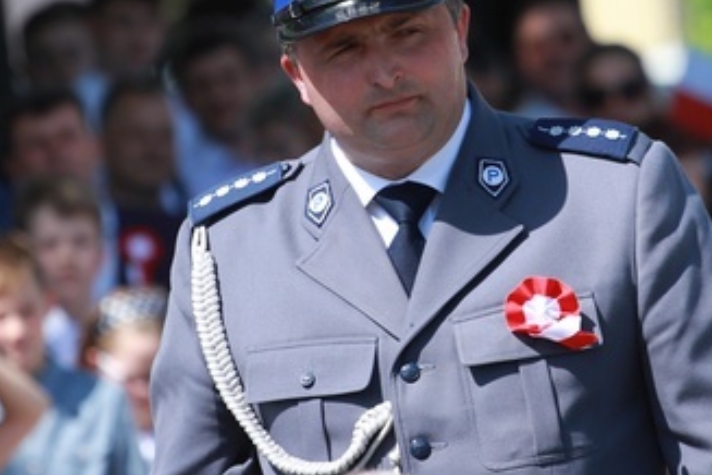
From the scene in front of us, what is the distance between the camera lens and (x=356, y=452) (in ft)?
29.9

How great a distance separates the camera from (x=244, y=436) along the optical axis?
9453 mm

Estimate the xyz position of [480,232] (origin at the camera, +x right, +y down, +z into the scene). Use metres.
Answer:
(0.19, -0.01, 9.22)

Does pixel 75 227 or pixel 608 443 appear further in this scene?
pixel 75 227

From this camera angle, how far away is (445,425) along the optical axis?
9.08 meters

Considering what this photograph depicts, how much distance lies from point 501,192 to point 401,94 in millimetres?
368

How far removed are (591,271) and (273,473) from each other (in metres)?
0.64

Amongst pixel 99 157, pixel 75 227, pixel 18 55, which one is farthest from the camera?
pixel 18 55

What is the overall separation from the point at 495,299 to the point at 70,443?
18.9ft

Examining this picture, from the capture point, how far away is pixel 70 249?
16450 mm

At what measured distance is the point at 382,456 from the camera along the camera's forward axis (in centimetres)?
917

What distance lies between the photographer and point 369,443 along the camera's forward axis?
9.13 metres

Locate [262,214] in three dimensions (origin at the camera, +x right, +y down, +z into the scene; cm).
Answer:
(-15, -4, 964)

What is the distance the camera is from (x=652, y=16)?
199 feet

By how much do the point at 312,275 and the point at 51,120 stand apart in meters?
9.21

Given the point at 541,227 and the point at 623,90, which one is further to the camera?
the point at 623,90

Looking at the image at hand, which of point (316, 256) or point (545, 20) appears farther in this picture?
point (545, 20)

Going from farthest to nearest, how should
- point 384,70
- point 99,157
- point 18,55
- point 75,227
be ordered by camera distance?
point 18,55, point 99,157, point 75,227, point 384,70

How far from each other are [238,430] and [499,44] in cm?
1129

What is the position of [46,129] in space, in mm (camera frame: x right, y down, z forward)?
(-967, -337, 18494)

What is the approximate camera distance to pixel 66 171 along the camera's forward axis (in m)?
18.4

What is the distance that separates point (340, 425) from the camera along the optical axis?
9186 millimetres

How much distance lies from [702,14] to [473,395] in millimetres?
39247
